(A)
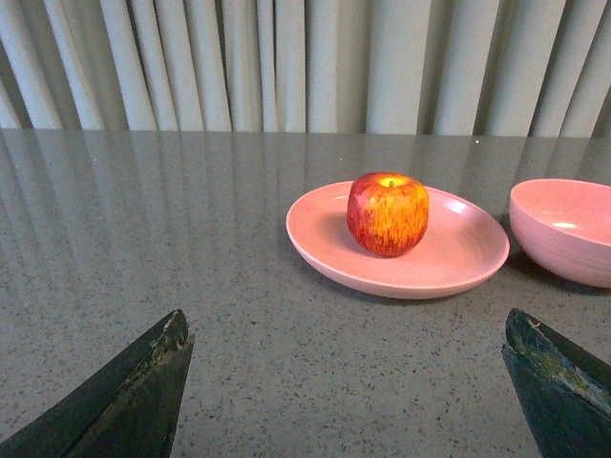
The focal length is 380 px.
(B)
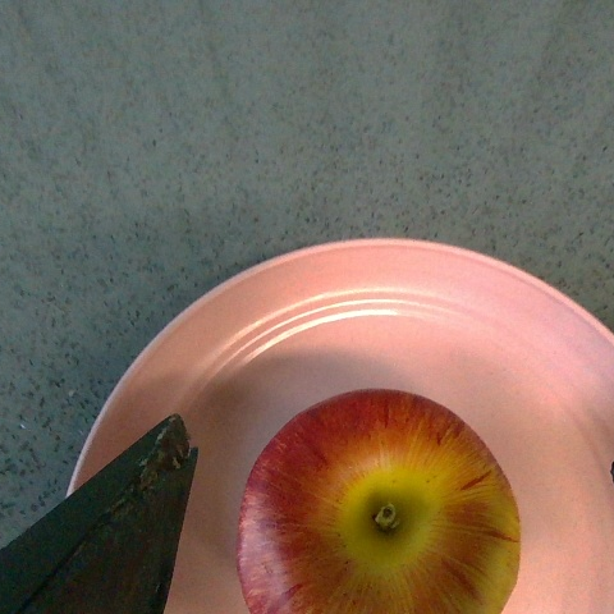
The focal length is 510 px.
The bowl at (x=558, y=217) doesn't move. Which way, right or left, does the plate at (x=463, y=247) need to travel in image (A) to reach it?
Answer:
right
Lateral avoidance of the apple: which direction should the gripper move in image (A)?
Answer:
left
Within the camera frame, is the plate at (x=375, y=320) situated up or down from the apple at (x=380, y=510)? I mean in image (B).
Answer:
up
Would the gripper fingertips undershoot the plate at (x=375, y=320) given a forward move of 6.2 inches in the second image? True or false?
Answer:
false
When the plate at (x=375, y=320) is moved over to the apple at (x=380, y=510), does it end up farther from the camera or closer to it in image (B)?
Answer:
closer
